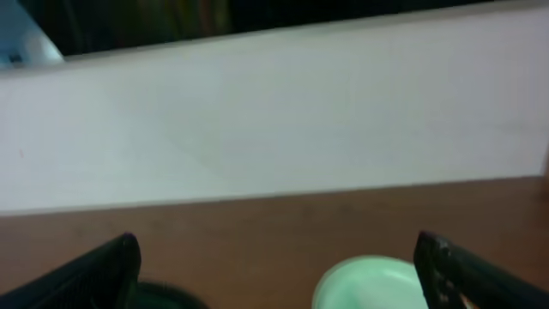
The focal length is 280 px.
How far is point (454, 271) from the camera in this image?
0.075 m

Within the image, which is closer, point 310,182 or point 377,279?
point 377,279

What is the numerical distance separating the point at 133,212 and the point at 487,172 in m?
0.858

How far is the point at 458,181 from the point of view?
0.651m

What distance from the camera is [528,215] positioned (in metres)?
0.515

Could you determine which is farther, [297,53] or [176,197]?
[176,197]

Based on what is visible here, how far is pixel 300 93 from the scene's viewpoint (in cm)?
60.6

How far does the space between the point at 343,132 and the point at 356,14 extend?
9.71 inches

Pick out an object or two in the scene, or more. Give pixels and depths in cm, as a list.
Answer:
- plates (378,285): 39.1 cm

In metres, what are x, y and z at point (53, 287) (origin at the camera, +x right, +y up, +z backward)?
(-0.048, -0.030, -0.061)

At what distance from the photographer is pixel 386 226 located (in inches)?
20.91

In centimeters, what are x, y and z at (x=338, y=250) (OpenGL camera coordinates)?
(11.6, -16.9, -48.6)

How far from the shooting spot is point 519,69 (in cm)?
56.3

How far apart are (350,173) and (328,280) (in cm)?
32.0

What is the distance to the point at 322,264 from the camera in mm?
458

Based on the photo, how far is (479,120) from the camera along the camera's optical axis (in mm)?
605

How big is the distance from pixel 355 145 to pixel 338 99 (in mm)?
116
